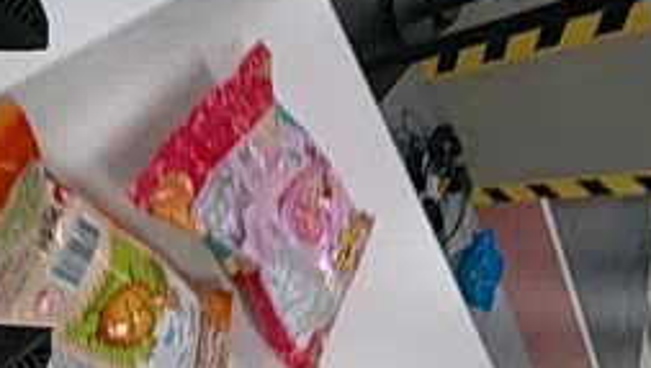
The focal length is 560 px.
Of the spot at pixel (361,47) and the spot at pixel (472,227), the one sitting further away is the spot at pixel (472,227).
The spot at pixel (482,268) sits two hundred forty-seven centimetres from the camera.
Of the spot at pixel (472,304) and the spot at pixel (289,73), the camera is closer to the spot at pixel (289,73).
The range from the camera to the spot at pixel (585,158) is two hundred twenty-eight centimetres.
